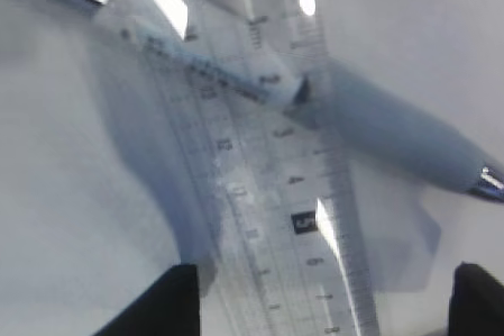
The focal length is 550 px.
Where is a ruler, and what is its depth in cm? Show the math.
Location: (268, 174)
Edge pixels: (197, 195), (348, 167)
Size in pixels = sqrt((348 - 197)^2 + (195 - 167)^2) = 154 px
Real size: about 3.1 cm
Distance = focal length * real size / size in pixels = 550 * 3.1 / 154 = 11.1 cm
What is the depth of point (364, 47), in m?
0.10
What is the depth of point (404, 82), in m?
0.10
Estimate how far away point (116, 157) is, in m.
0.10
